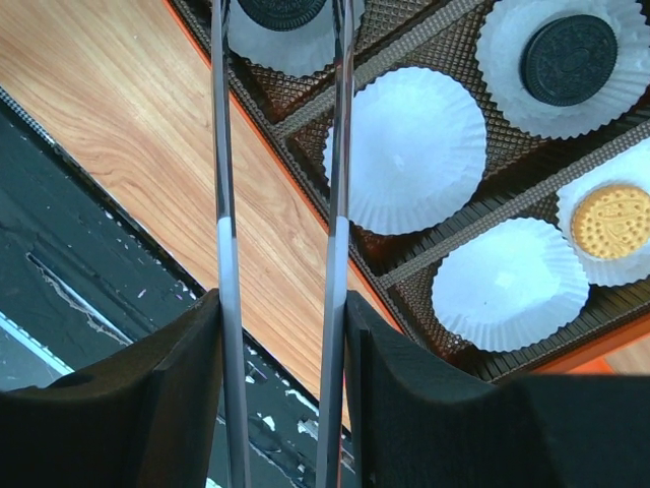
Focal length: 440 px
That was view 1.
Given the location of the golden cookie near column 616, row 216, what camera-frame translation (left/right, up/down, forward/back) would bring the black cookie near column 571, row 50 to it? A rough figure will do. right: 5cm; down: 9cm; forward: 4cm
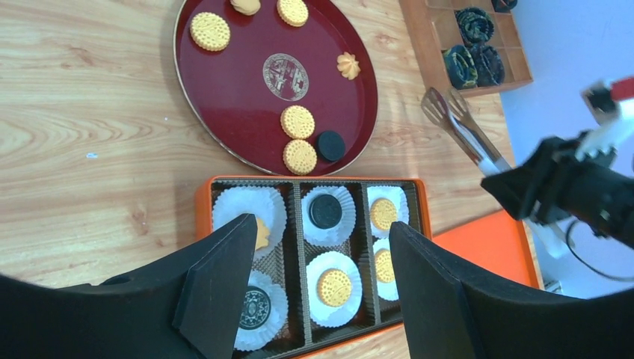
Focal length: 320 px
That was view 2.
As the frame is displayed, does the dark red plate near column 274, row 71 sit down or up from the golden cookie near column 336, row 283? up
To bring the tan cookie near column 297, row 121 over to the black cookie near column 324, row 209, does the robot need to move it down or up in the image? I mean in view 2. down
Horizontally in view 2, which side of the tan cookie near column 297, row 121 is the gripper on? right
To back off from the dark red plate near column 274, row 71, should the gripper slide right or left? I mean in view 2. right
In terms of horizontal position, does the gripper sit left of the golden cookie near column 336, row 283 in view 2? yep
